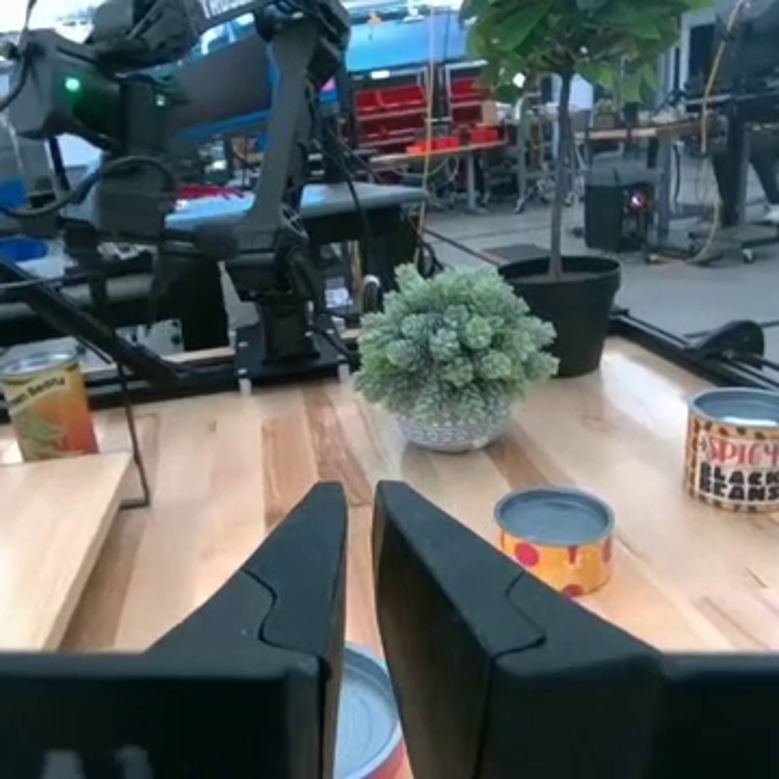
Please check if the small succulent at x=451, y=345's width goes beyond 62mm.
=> Yep.
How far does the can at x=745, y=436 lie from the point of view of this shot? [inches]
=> It's 16in away.
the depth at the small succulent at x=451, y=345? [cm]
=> I'd say 48cm.
